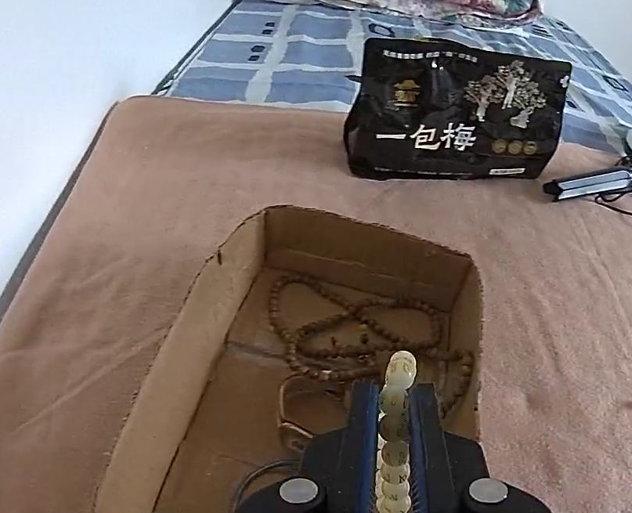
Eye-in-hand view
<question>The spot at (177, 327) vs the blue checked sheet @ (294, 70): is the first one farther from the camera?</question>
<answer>no</answer>
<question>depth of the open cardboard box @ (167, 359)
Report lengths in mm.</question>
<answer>approx. 264 mm</answer>
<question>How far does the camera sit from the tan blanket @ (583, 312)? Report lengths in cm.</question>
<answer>approx. 38.4 cm</answer>
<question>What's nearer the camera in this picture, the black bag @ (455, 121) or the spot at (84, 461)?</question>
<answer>the spot at (84, 461)</answer>
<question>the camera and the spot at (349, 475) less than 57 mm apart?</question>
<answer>no</answer>
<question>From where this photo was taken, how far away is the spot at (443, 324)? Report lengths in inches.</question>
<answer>approx. 14.0 in</answer>
